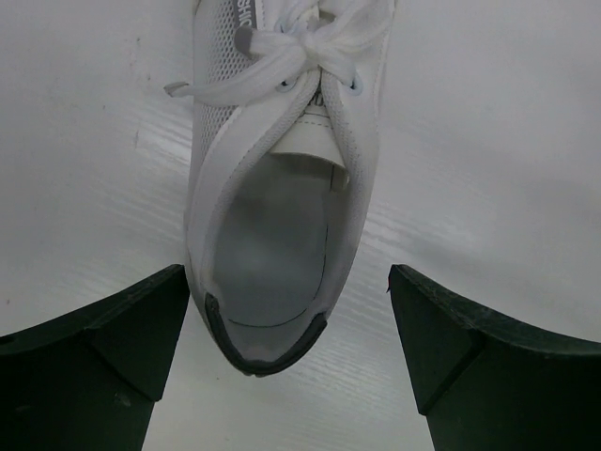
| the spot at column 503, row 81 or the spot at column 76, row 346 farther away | spot at column 503, row 81 |
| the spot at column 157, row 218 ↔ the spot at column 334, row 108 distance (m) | 0.119 |
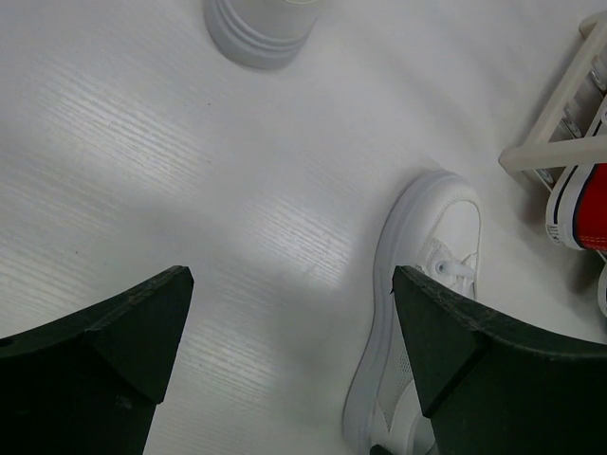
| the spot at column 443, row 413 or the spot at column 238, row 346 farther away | spot at column 238, row 346 |
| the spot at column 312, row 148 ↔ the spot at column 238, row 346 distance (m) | 0.155 |
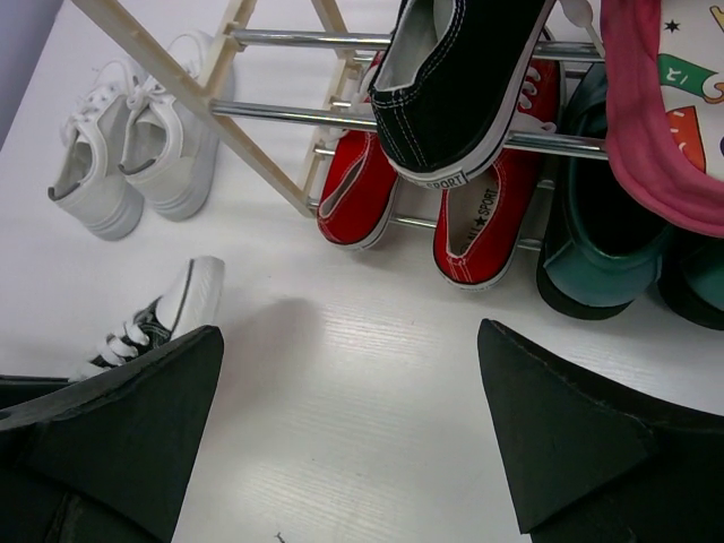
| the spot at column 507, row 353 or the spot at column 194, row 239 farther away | spot at column 194, row 239 |
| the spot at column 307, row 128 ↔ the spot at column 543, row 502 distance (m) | 0.470 |
